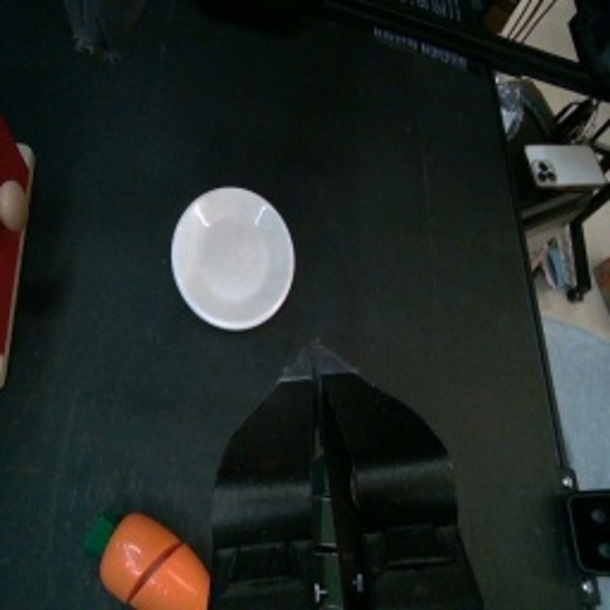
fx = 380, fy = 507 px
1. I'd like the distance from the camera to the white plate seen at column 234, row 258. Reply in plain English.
Around 33.4 centimeters.
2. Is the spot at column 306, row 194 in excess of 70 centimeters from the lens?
no
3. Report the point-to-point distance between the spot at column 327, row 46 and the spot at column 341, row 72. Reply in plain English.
They're about 3.3 centimeters apart.
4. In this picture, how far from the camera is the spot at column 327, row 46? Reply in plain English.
I'd estimate 44.4 centimeters.
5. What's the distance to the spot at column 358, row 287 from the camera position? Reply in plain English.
It's roughly 36.1 centimeters from the lens.
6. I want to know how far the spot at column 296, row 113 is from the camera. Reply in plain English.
Looks like 40.5 centimeters.
